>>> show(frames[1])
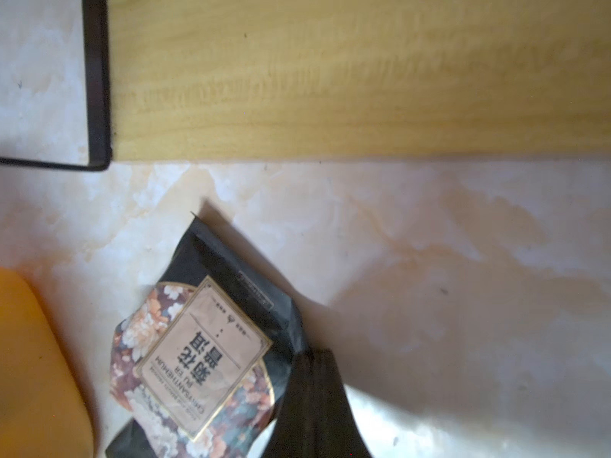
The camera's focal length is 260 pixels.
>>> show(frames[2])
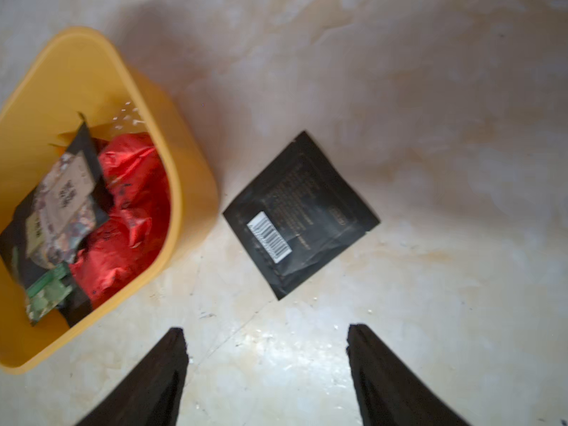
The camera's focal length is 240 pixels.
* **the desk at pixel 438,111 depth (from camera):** 16cm
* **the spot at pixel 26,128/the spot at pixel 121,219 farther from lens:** the spot at pixel 26,128
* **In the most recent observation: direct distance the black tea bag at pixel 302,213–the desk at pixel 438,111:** 10cm
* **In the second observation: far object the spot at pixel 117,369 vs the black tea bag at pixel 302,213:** the spot at pixel 117,369
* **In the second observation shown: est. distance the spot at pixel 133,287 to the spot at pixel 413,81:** 21cm
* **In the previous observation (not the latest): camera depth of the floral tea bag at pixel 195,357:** 10cm
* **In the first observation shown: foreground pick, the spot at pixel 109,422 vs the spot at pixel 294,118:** the spot at pixel 294,118
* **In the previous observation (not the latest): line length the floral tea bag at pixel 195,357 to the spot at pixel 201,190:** 6cm
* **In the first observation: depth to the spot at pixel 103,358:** 14cm
